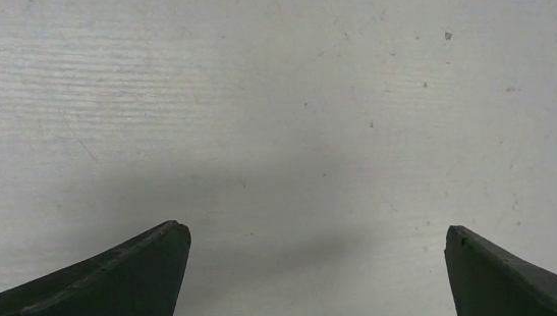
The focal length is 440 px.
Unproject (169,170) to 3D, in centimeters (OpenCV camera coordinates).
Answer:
(-4.6, 0.6, 19.5)

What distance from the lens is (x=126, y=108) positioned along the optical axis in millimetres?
191

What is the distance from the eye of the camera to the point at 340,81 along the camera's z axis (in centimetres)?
21.9

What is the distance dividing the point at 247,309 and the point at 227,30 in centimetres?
12.8

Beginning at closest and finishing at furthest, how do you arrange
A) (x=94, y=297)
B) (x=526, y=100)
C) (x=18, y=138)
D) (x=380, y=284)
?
(x=94, y=297) → (x=18, y=138) → (x=380, y=284) → (x=526, y=100)

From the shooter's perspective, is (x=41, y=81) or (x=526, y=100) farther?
(x=526, y=100)

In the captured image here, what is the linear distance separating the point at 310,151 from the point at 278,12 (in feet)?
0.216

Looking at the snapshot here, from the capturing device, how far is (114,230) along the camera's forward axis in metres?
0.189

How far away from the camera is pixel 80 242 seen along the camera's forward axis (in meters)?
0.186

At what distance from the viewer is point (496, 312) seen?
3.74 inches

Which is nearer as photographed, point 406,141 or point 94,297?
point 94,297

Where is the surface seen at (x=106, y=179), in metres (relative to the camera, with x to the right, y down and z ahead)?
(-0.070, 0.009, 0.188)

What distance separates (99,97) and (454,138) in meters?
0.179

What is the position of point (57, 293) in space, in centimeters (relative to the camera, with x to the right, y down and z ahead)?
(-4.3, 2.6, 8.9)

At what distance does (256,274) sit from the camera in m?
0.207

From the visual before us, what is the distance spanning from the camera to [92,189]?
0.187 m

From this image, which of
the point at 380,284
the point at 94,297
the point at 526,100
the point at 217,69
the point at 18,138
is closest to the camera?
the point at 94,297

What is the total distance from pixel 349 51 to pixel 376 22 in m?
0.022

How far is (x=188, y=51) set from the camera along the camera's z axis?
7.78 inches

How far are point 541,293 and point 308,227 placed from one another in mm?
140

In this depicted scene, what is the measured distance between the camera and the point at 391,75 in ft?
0.745

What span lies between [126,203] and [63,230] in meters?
0.025

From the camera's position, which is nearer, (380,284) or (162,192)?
(162,192)
